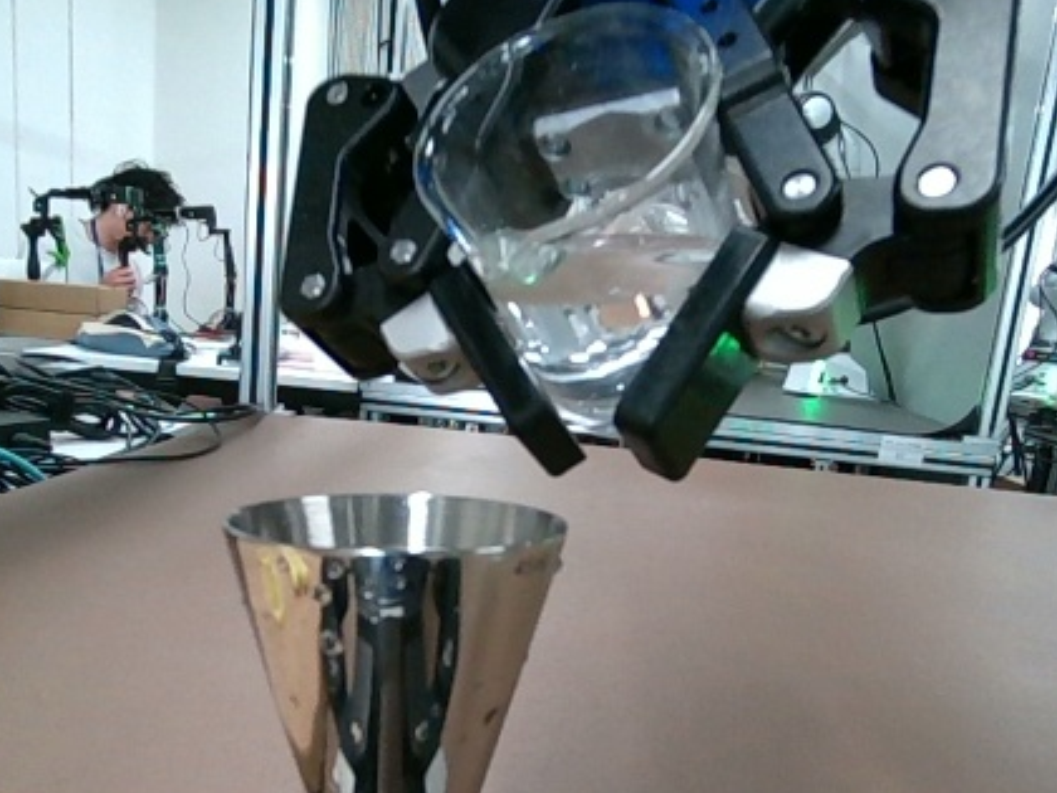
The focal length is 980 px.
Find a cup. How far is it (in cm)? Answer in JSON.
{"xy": [567, 157], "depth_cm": 20.4}
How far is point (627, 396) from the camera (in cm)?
18.7
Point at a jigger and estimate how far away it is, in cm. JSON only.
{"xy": [393, 605], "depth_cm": 11.1}
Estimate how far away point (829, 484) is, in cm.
115.6
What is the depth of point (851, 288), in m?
0.185
